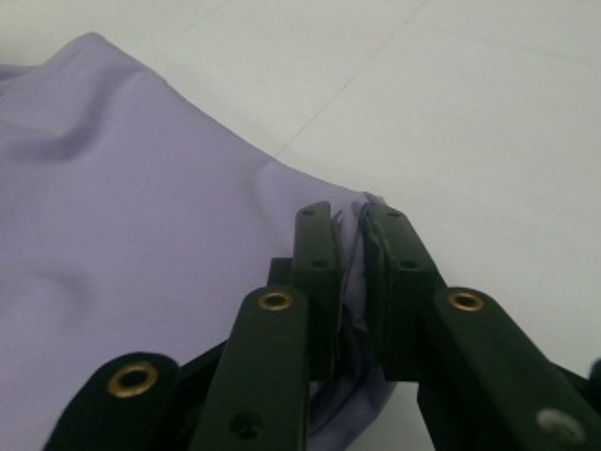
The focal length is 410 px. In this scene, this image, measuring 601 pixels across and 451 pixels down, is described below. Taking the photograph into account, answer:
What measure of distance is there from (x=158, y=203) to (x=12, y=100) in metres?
0.103

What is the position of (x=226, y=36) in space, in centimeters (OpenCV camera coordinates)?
(-4.5, -11.5, 25.0)

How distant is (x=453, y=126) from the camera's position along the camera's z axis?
18.2 cm

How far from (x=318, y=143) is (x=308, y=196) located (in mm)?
45

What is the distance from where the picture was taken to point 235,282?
0.418 ft

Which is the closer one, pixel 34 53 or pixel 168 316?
pixel 168 316

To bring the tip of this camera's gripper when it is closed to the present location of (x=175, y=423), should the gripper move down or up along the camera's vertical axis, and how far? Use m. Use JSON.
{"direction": "down", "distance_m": 0.020}

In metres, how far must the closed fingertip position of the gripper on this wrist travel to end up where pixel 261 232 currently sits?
0.040

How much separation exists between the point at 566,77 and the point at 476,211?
0.338ft

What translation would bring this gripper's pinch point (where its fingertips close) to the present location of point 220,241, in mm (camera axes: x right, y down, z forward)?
(-40, -1, 29)

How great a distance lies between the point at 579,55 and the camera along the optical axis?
206mm

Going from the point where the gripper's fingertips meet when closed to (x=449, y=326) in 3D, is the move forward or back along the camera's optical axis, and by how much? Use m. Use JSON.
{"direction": "back", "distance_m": 0.047}

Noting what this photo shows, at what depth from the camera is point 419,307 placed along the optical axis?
7.7 centimetres

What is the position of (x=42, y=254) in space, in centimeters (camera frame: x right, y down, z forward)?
(-9.1, 1.0, 14.7)

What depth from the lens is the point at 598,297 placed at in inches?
4.99

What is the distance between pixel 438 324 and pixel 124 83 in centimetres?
18.5

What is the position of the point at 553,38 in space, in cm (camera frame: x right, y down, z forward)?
(13.8, -10.2, 21.7)

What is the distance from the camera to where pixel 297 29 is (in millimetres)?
247

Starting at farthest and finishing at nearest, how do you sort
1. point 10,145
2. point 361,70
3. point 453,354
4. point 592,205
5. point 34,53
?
point 34,53 > point 361,70 > point 10,145 > point 592,205 > point 453,354

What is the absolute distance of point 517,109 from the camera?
0.185 meters

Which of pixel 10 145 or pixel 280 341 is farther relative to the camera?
pixel 10 145

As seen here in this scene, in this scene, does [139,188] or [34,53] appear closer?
[139,188]

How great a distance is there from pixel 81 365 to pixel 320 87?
16.2cm

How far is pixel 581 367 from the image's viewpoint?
115 mm

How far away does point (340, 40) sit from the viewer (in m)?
0.235

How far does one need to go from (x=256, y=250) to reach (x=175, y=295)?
0.094 feet

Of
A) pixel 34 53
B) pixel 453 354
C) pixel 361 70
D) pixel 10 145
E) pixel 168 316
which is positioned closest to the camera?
pixel 453 354
